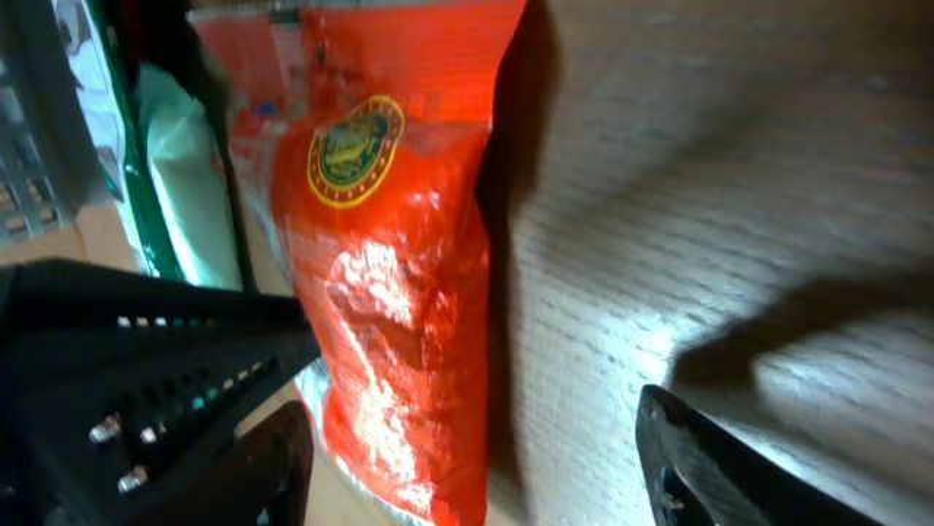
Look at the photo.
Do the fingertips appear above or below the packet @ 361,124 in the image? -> Below.
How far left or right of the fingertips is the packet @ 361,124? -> Left by 2.4 centimeters.
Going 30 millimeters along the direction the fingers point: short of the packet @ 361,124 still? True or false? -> True.
